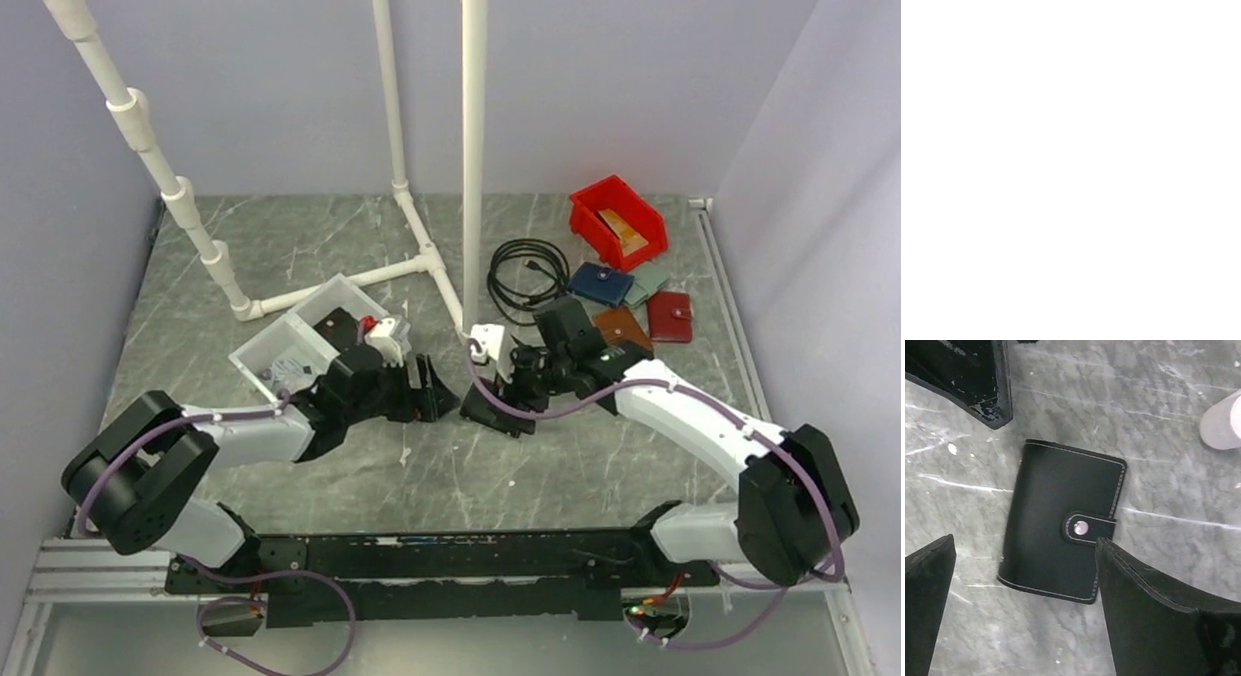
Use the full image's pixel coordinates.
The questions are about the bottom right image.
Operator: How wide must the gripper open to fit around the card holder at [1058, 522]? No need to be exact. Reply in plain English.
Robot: Approximately 7 cm.
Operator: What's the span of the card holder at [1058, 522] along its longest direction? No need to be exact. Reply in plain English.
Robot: 10 cm end to end.
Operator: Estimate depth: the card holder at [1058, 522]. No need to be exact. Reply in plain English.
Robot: Roughly 21 cm.
